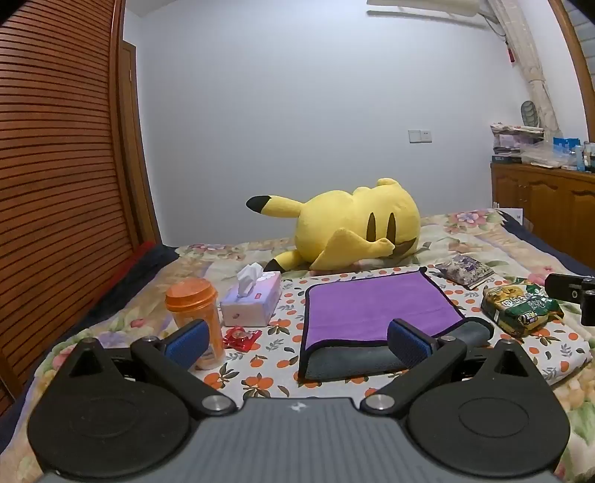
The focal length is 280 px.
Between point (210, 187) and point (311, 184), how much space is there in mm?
700

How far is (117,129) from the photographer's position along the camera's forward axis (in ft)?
2.542

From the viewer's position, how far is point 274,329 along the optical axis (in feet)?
1.641

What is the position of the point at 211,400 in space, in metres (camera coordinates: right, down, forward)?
(-0.023, 0.037, 0.063)

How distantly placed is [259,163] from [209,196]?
1.384 ft

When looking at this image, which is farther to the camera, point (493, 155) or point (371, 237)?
point (493, 155)

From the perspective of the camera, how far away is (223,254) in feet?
3.365

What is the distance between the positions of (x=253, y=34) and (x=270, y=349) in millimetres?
2016

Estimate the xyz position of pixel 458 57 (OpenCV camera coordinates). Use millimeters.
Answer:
(1189, -1491, 1407)

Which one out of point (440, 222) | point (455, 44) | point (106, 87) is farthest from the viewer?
point (455, 44)

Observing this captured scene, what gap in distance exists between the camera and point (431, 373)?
2.84 inches

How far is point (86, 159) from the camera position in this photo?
640 mm

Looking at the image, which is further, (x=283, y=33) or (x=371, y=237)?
(x=283, y=33)

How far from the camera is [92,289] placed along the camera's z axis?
650 mm

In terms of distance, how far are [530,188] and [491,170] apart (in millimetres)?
497

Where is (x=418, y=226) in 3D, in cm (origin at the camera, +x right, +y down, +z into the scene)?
(35.2, -9.0, 76.8)

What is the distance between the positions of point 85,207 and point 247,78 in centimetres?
144.1

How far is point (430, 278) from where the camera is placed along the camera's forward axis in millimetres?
615

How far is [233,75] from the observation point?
1.568 metres

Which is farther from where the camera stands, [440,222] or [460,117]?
[460,117]

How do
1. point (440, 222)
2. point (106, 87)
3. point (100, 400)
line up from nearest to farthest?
point (100, 400), point (106, 87), point (440, 222)

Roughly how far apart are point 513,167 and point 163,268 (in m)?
2.046

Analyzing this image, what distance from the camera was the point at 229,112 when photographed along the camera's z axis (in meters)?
1.655
